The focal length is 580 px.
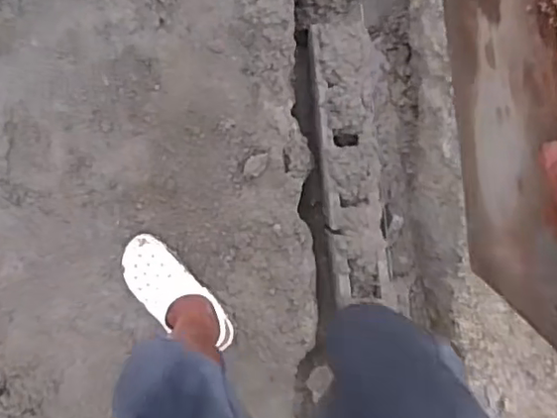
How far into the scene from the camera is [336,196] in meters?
1.175

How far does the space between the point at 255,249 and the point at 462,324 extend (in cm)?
42.5

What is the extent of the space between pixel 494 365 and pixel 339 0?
0.766 metres

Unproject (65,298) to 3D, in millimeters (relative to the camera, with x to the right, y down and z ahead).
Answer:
(-434, 178, 1147)

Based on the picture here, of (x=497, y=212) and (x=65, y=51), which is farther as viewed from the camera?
(x=65, y=51)

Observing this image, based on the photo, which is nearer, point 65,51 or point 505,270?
point 505,270

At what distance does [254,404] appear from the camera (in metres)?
1.236

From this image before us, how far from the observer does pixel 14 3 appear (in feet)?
3.398

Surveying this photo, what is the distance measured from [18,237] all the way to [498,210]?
860 millimetres

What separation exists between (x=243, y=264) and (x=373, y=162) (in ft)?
1.051

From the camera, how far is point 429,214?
1.254 metres

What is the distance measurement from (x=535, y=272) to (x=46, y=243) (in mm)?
859

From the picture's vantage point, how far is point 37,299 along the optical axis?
1141 millimetres

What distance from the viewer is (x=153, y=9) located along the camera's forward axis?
1.048 m

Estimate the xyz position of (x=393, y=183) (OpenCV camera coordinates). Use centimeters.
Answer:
(24.0, -6.4, 132.6)

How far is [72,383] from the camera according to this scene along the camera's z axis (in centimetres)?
116.3

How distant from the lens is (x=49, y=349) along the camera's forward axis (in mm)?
1152

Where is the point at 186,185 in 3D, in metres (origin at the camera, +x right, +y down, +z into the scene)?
(-0.183, -0.048, 1.107)

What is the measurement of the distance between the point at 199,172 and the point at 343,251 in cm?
31.9

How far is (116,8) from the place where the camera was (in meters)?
1.060

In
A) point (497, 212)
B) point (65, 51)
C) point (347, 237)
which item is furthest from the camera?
point (347, 237)

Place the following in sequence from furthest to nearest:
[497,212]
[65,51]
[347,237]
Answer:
[347,237]
[65,51]
[497,212]
